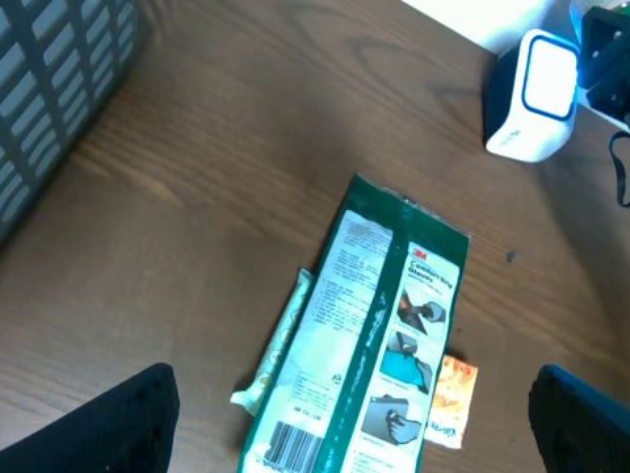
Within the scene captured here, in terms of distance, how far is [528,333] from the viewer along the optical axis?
0.44 metres

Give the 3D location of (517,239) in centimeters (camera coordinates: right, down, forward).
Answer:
(23.5, 0.4, 47.3)

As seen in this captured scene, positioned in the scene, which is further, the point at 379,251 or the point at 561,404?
the point at 379,251

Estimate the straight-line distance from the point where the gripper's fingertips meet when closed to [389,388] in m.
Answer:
0.27

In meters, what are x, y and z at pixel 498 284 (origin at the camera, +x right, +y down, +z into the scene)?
(0.201, 0.052, 0.450)

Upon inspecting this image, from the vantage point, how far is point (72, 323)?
13.17 inches

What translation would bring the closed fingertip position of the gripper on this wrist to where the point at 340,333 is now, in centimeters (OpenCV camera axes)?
(1.5, 4.6, 25.6)

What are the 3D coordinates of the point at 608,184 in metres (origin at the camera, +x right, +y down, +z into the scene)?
(0.397, -0.070, 0.542)

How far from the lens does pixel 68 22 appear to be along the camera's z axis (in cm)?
23.6

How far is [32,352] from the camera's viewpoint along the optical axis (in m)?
0.32

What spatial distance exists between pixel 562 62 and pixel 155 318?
0.49 meters

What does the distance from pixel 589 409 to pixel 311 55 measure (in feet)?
1.49

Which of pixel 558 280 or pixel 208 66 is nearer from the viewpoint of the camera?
pixel 208 66

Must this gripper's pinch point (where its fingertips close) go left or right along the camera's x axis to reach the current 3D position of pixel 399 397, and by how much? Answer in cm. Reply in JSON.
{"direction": "right", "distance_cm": 6.2}

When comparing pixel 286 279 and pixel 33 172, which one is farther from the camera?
pixel 286 279

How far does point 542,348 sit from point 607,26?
324 mm

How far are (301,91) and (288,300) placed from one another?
0.22m

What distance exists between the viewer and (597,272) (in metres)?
0.50

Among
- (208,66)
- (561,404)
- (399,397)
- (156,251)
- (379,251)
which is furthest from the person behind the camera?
(208,66)

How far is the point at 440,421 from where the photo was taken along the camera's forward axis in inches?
14.24

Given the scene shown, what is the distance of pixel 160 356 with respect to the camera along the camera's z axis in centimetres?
34.5

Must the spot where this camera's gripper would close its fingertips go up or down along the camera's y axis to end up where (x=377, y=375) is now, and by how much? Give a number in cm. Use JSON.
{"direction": "down", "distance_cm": 7.9}

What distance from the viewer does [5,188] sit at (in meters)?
0.27

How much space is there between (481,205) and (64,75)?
400 mm

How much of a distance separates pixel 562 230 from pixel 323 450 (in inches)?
15.20

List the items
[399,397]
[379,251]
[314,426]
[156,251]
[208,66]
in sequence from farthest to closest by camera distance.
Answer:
[208,66] → [379,251] → [156,251] → [399,397] → [314,426]

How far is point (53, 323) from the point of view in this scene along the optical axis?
33.1 centimetres
